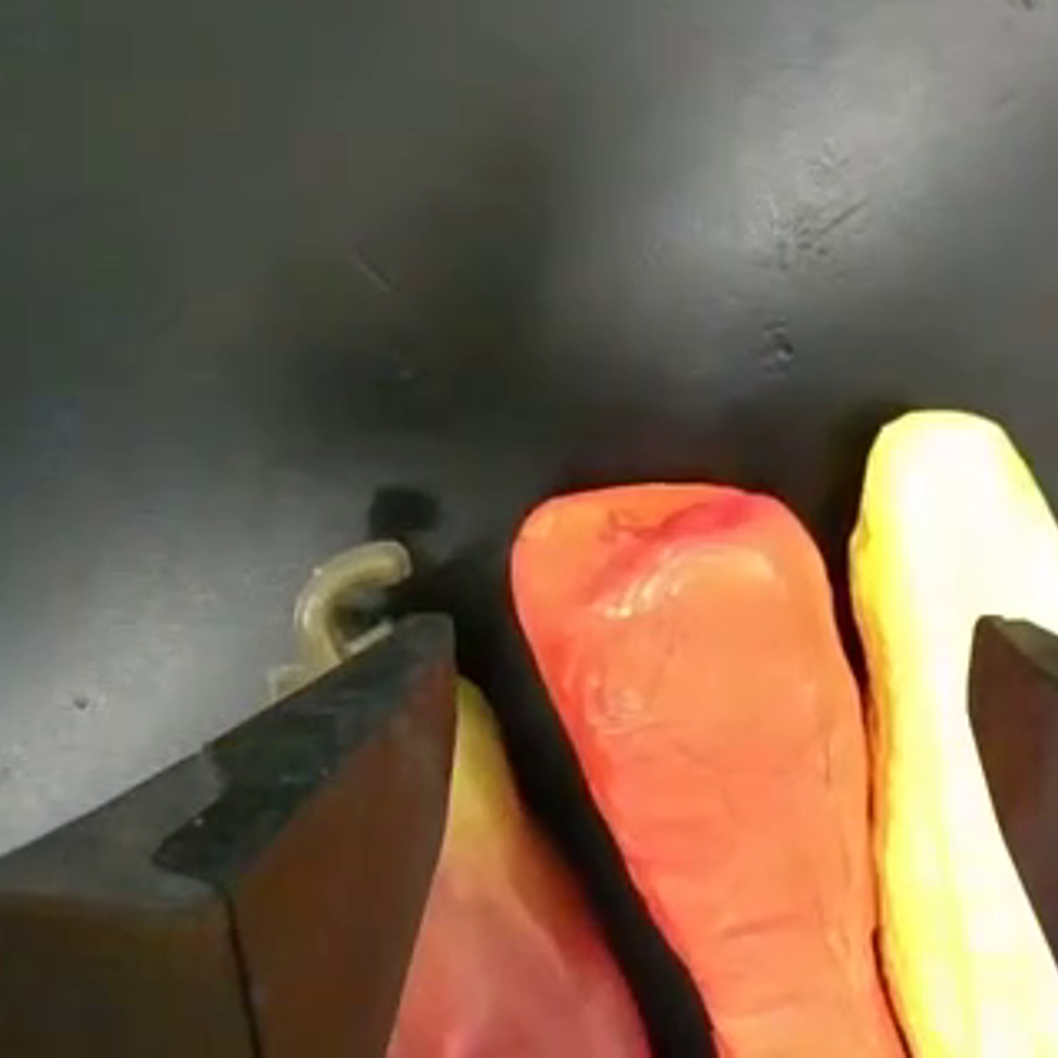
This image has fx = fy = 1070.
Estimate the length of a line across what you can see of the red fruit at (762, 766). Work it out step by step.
True size ≈ 3.2 cm
Opposite edges: (603, 810), (865, 739)
Apparent size = √((865 − 603)² + (810 − 739)²) = 271 px
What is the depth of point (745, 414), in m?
0.144
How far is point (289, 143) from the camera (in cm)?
13.2
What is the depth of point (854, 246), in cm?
14.0
